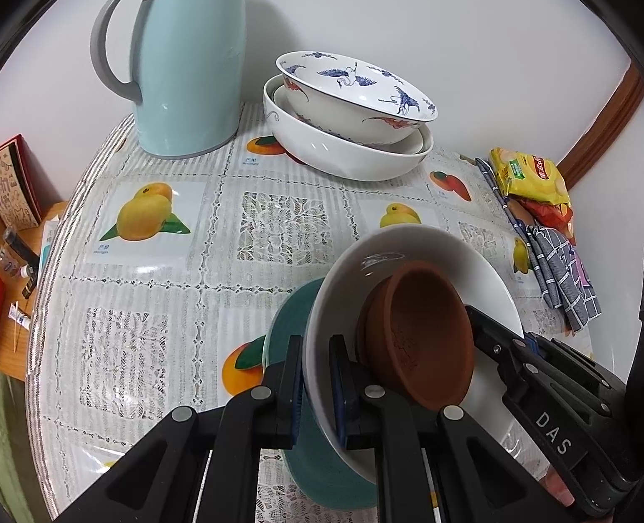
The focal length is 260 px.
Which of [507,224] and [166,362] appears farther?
[507,224]

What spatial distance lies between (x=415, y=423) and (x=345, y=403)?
23 millimetres

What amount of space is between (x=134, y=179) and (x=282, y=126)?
158mm

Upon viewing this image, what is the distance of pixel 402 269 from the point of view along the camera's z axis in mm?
108

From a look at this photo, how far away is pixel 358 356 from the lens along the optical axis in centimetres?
10.1

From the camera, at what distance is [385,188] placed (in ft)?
0.925

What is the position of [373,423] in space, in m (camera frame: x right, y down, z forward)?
(0.016, 0.048, 0.065)

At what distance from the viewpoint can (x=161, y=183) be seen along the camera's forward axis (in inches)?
8.11

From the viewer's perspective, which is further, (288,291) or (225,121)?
(225,121)

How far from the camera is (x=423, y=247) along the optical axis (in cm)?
12.8

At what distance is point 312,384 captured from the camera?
0.079 meters

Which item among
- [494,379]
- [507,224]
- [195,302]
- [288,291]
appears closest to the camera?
[494,379]

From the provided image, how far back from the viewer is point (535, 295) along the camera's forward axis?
0.291m

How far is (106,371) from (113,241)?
0.108 meters

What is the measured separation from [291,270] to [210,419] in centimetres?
14.3

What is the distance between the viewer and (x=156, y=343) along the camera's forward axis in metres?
0.143

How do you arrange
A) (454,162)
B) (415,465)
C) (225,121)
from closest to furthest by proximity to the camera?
(415,465), (225,121), (454,162)

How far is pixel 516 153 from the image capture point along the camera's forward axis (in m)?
0.358

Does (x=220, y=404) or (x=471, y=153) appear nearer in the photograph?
(x=220, y=404)

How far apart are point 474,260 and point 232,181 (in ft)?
0.701

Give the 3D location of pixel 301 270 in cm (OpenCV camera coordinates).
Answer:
(-1.6, 0.7, 20.0)

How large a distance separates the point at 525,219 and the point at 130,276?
58.5 centimetres

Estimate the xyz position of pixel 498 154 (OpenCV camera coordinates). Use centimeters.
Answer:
(34.1, -21.2, 37.9)
